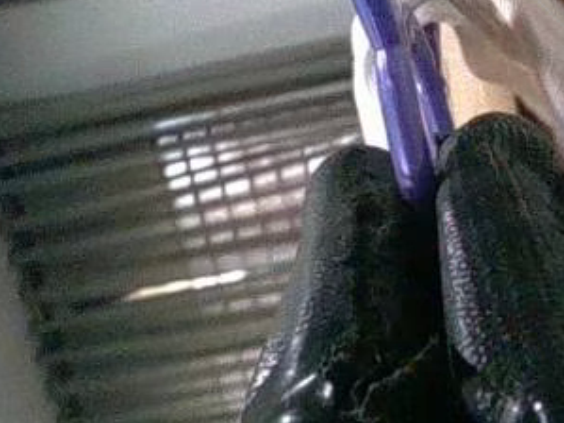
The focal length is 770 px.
estimated depth of the surface at <444, 280>:
2.8 in
the surface at <408, 170> / the surface at <444, 280> distance:
0.6 in
Distance (the surface at <487, 355>, the surface at <398, 252>):
0.6 in
estimated depth of the surface at <487, 355>:
2.4 in
the surface at <398, 252> distance to camera:
2.9 in
sensor-to-surface at <408, 170> distance:
3.2 in
